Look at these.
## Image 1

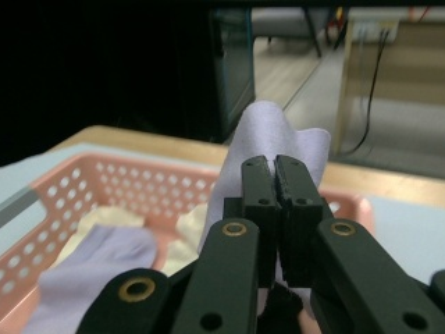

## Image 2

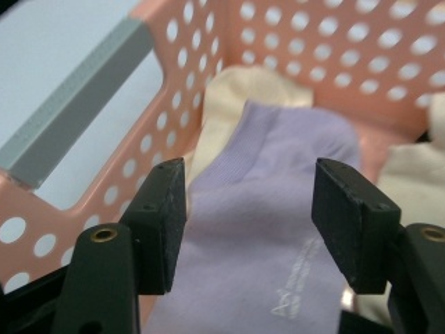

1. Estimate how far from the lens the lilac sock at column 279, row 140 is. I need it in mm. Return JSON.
{"value_mm": 157}
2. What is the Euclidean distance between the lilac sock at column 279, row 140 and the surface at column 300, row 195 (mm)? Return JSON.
{"value_mm": 34}
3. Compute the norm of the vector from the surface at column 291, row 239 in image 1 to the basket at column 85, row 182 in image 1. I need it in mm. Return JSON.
{"value_mm": 303}
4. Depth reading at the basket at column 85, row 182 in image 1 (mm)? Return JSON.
{"value_mm": 334}
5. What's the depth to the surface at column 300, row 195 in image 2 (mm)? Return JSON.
{"value_mm": 138}
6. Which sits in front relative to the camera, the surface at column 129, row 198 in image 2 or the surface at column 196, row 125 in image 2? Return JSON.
{"value": "surface at column 129, row 198 in image 2"}
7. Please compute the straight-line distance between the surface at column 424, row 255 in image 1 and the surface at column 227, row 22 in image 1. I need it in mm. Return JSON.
{"value_mm": 1542}
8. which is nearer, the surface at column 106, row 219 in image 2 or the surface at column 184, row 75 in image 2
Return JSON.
{"value": "surface at column 106, row 219 in image 2"}
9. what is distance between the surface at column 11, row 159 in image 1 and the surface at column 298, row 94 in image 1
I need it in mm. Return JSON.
{"value_mm": 1945}
